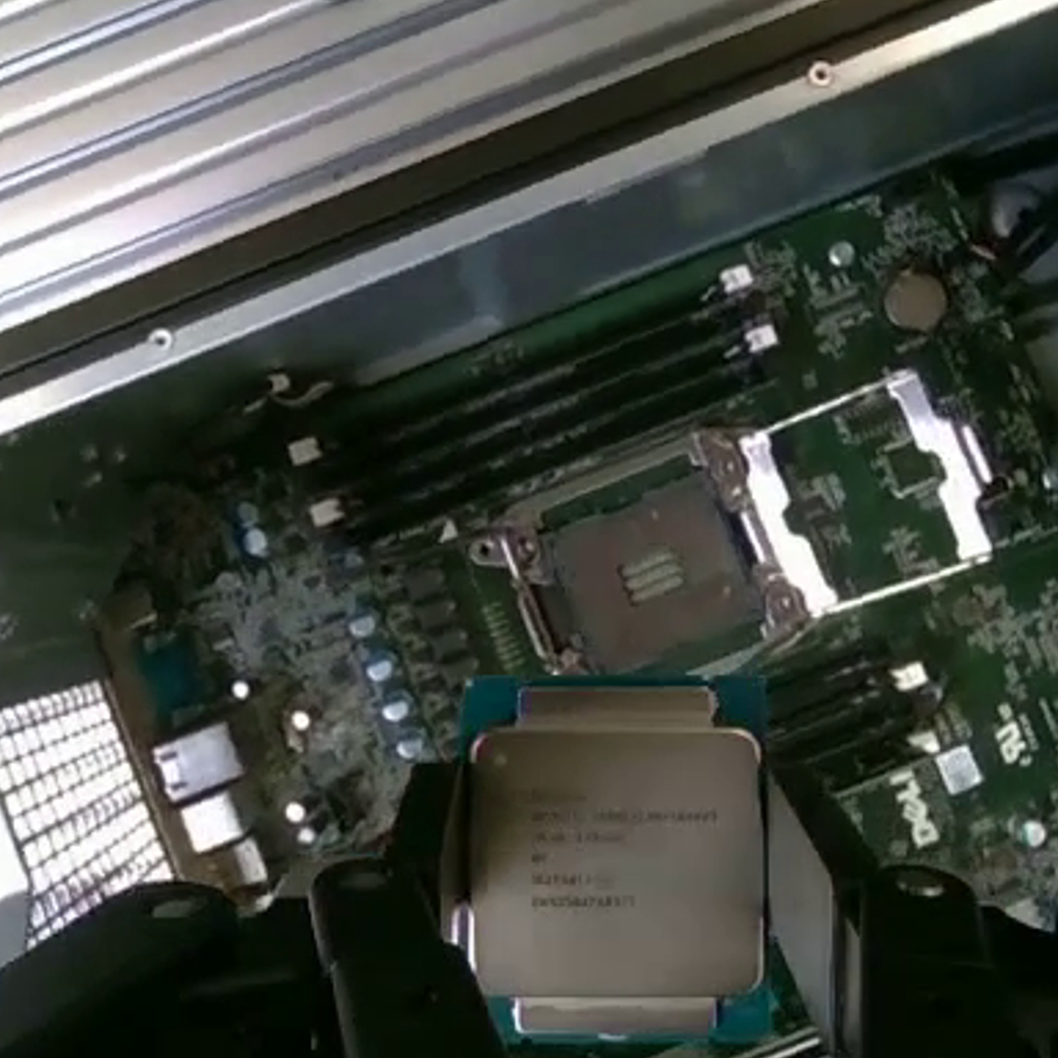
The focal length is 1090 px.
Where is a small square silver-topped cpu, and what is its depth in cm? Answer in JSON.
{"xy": [615, 838], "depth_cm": 15.5}
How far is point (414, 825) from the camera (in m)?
0.134
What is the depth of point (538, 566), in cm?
35.0
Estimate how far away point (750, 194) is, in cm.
31.4
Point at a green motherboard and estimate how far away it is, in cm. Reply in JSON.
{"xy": [767, 461], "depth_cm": 34.4}
